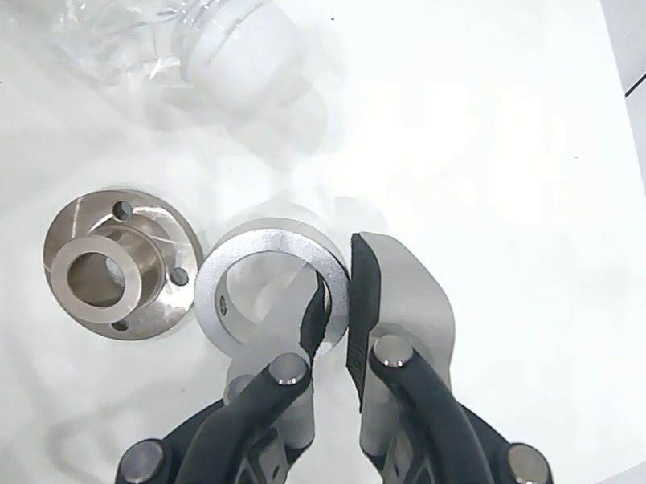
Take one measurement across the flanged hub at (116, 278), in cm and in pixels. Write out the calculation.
Actual size ≈ 5.7 cm
Edges: (104, 335), (136, 190)
Apparent size = √((136 − 104)² + (335 − 190)²) = 148 px
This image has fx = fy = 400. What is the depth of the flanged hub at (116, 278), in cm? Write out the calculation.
Depth = focal length × actual size / apparent size = 400 × 5.7 / 148 = 15.4 cm
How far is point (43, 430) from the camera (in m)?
0.17
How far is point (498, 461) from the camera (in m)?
0.07
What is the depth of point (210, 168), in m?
0.14
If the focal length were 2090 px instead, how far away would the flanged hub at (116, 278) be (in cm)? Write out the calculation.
Depth = focal length × actual size / apparent size = 2090 × 5.7 / 148 = 80.5 cm
